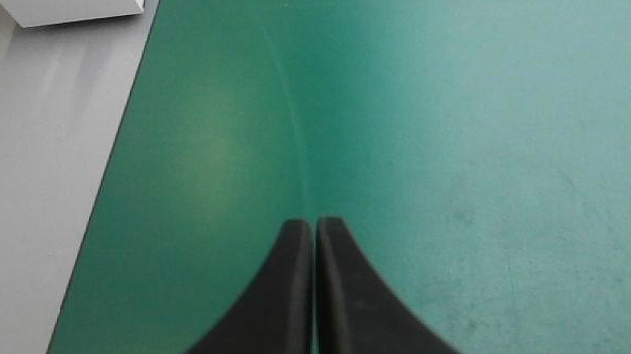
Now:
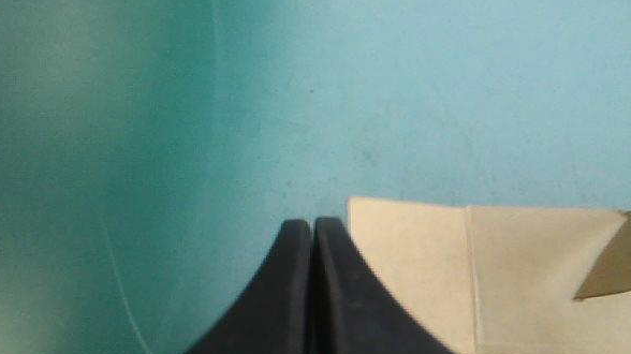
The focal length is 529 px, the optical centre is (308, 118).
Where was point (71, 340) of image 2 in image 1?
out of view
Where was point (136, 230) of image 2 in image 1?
hidden
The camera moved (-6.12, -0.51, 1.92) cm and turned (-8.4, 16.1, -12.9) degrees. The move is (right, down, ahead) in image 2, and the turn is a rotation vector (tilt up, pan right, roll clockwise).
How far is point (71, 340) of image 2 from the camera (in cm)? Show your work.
Same point in image 1: out of view, so can't triangulate
Estimated depth ≈ 33.1 cm
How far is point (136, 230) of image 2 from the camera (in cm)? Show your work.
Same point in image 1: hidden, so can't triangulate
Estimated depth ≈ 36.1 cm
